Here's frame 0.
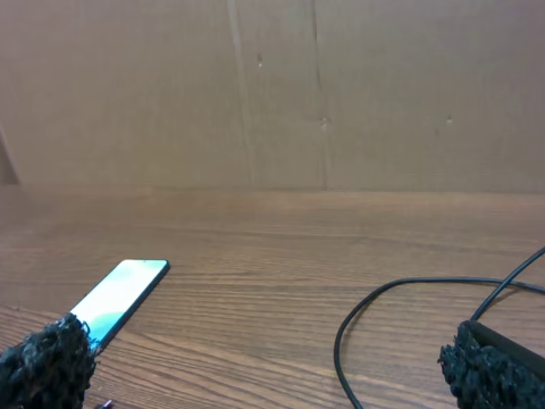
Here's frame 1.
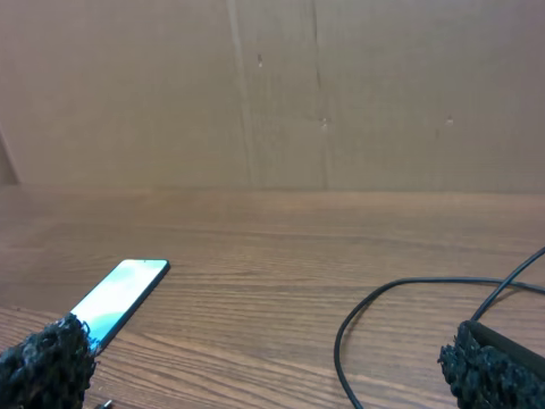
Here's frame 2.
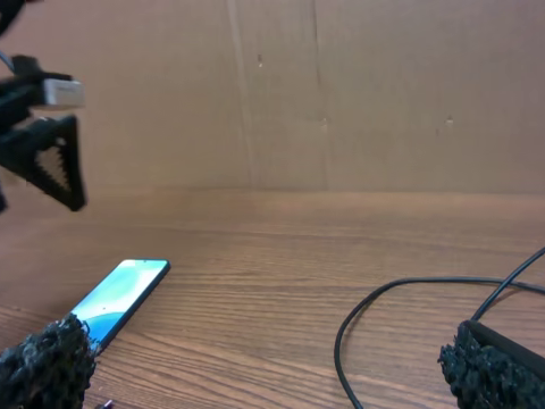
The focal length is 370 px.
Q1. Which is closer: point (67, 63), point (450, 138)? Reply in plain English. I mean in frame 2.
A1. That would be point (450, 138).

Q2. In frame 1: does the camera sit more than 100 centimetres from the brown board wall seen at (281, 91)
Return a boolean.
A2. false

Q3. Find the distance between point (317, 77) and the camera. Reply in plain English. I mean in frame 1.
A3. Its depth is about 57.8 centimetres.

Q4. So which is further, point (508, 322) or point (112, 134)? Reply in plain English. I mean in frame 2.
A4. Probably point (112, 134).

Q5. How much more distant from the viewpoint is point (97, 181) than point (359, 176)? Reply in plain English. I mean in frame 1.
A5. My estimate is 22.7 centimetres.

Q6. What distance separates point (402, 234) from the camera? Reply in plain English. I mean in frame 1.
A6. Roughly 48.5 centimetres.

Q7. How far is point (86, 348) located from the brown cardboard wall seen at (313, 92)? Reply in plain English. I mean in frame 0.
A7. Somewhere around 55.3 centimetres.

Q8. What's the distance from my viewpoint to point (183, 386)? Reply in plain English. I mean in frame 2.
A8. 31.7 centimetres or so.

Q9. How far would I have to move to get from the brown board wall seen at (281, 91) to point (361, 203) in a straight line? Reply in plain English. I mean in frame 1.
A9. approx 22.7 centimetres

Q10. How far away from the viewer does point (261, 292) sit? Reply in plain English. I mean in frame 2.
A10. Depth: 41.9 centimetres.

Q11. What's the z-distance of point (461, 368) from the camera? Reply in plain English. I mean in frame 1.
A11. It's roughly 9.2 centimetres from the lens.

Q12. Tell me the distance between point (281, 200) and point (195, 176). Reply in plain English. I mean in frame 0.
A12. 20.3 centimetres

